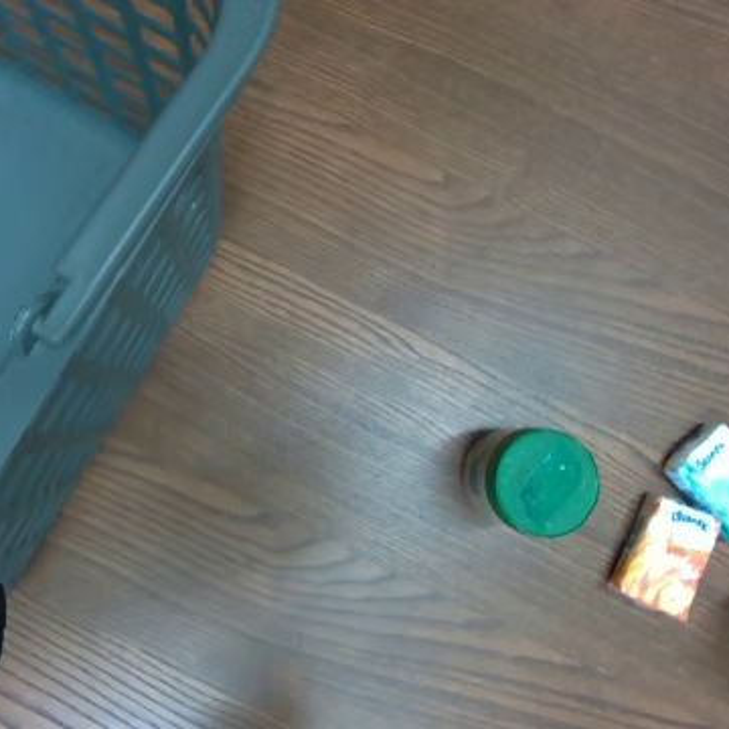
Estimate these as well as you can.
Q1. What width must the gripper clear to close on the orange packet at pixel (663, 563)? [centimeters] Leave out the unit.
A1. 5.3

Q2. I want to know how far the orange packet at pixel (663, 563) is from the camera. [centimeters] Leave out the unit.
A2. 45.3

